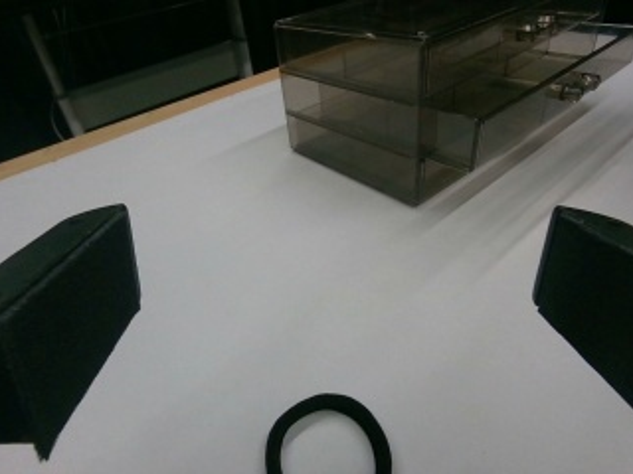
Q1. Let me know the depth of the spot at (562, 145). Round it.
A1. 13 inches

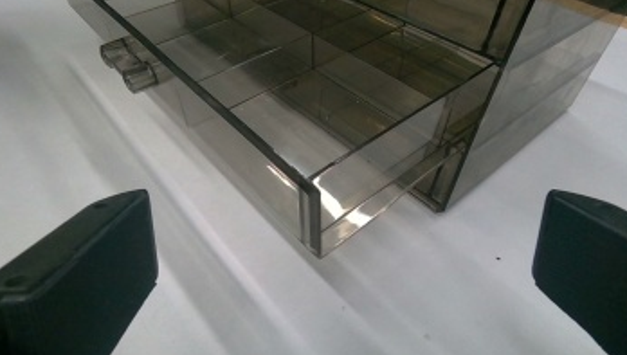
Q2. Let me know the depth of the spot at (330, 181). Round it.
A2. 4 inches

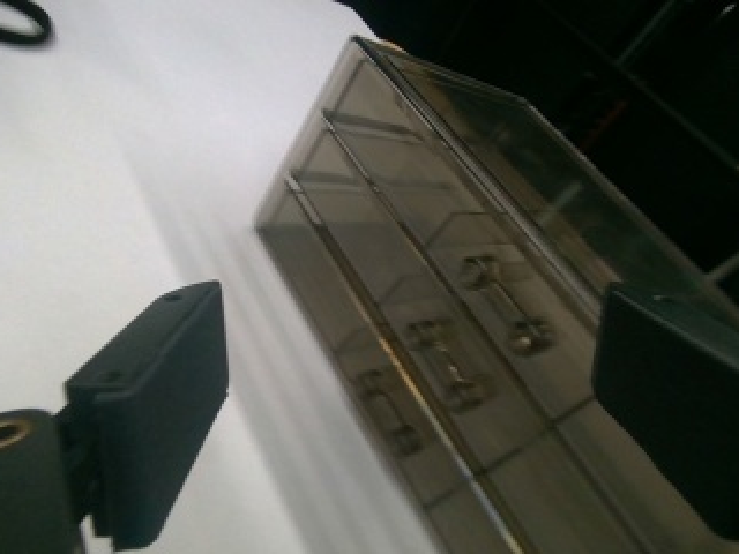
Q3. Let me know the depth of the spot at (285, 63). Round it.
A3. 16 inches

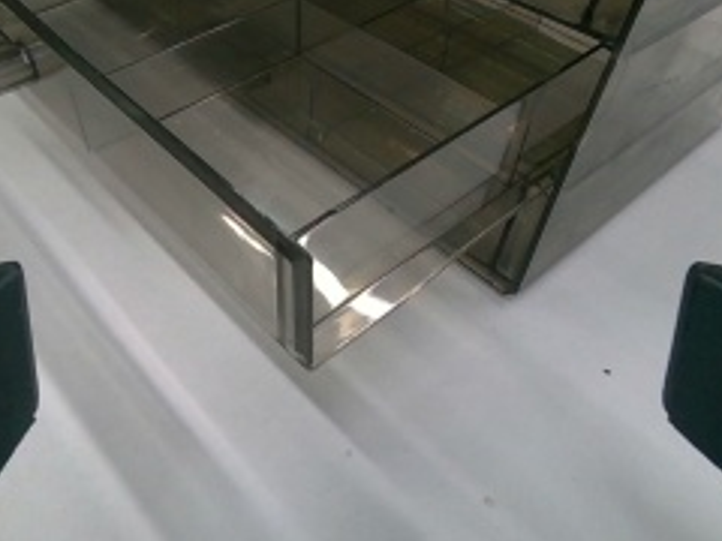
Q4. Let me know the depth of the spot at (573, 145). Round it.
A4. 6 inches

